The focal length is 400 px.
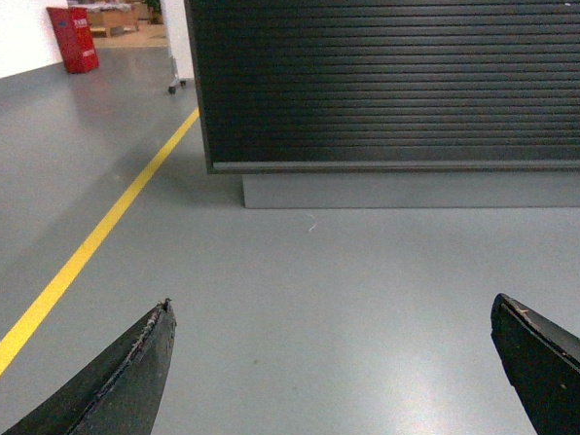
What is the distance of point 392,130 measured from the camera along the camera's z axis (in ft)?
3.528

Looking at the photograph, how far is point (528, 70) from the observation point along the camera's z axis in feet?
3.251

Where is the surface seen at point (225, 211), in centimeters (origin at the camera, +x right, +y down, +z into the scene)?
(-20.7, -1.9, 125.4)

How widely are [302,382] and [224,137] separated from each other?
0.693 metres

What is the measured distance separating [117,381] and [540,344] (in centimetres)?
8.6

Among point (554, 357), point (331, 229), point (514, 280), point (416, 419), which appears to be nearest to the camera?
point (554, 357)

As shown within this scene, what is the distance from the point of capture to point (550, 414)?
7.9 cm

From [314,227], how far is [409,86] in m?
0.467

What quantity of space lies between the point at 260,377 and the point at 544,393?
0.707m

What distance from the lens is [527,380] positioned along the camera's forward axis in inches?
3.32

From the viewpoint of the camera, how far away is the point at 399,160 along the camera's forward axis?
1.116m

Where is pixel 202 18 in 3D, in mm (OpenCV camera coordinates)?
(-213, -488, 960)

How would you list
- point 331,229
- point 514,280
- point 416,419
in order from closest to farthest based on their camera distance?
point 416,419 < point 514,280 < point 331,229

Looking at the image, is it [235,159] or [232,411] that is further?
[235,159]

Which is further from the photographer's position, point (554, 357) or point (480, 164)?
point (480, 164)

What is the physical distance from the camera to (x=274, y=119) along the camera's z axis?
1.073 metres

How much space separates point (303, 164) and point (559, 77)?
2.317 ft

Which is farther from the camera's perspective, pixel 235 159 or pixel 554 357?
pixel 235 159

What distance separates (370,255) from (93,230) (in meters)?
0.810

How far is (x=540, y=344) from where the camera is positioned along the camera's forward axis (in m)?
0.080

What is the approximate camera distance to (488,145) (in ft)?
3.565

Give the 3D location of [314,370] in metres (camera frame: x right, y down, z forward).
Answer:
(0.047, 0.293, 0.739)

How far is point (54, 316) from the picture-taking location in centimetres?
87.3
